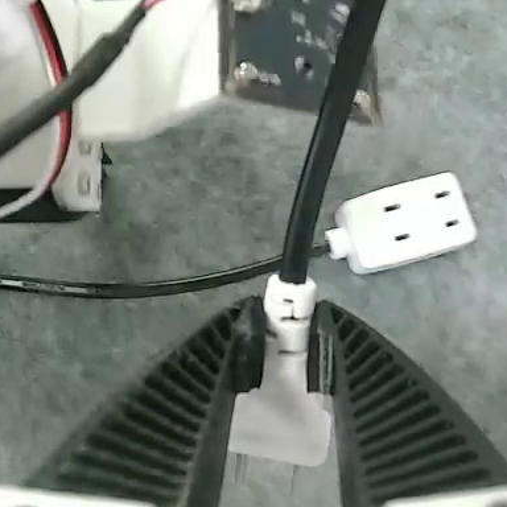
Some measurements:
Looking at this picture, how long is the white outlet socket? roughly 0.057 m
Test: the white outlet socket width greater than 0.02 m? yes
